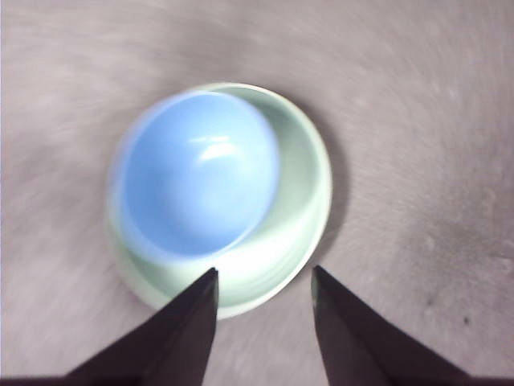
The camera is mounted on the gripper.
Query: Is the green plate at (304, 181) further left than the gripper is? True or false?
Result: false
Query: Is the blue bowl at (197, 172) further left than the gripper is? True or false?
Result: true
